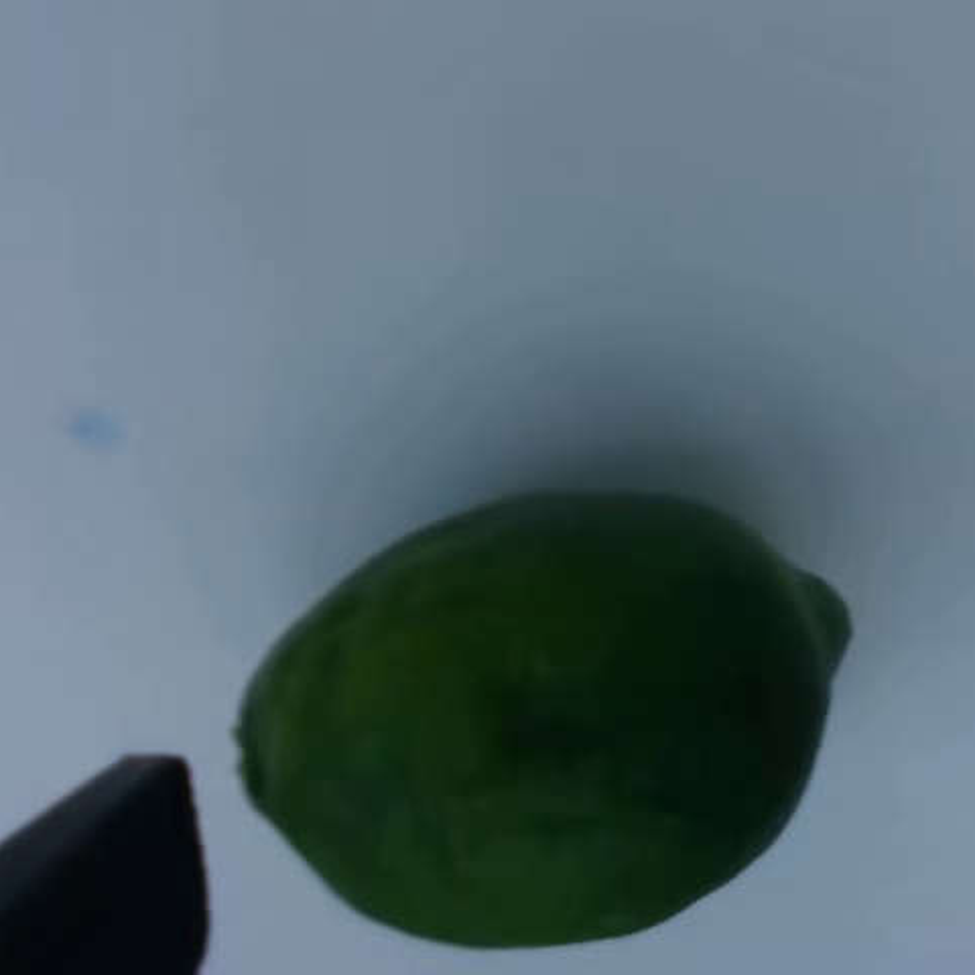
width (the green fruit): 8.1 cm
